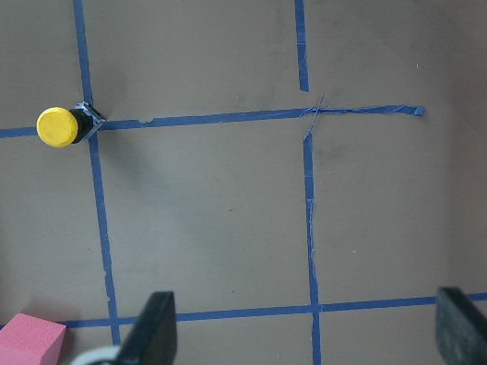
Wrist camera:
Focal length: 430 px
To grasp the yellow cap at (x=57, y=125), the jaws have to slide left.
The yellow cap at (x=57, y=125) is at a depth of 40.5 centimetres.
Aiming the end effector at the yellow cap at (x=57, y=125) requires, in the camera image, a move up.
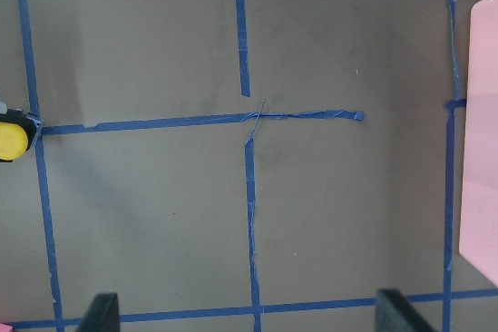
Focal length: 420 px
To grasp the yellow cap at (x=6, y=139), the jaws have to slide left.
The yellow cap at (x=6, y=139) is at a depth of 40.8 centimetres.
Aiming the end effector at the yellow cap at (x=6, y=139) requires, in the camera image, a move up.
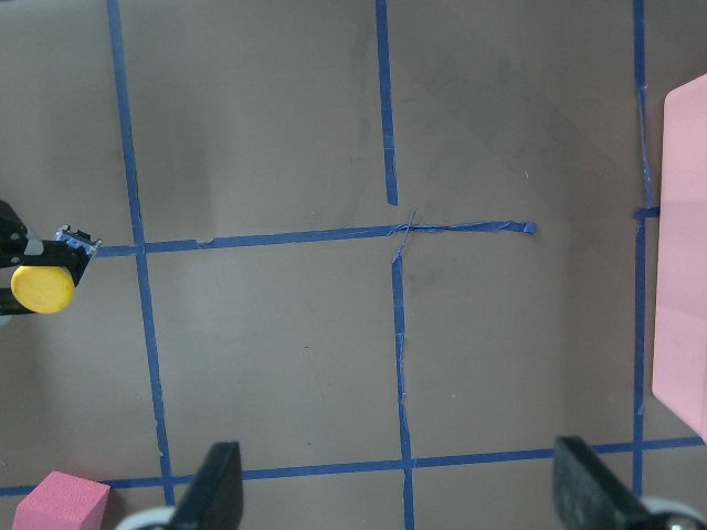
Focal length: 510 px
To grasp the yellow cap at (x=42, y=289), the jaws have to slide left.
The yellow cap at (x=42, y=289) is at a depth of 34.7 centimetres.
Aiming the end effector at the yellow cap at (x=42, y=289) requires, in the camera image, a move up.
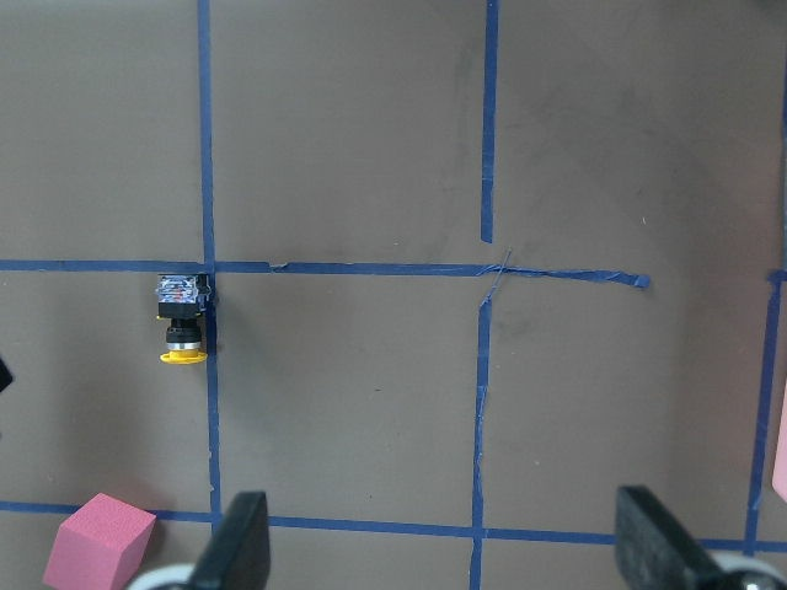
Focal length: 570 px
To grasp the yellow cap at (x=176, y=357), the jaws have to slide left.
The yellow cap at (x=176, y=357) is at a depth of 48.6 centimetres.
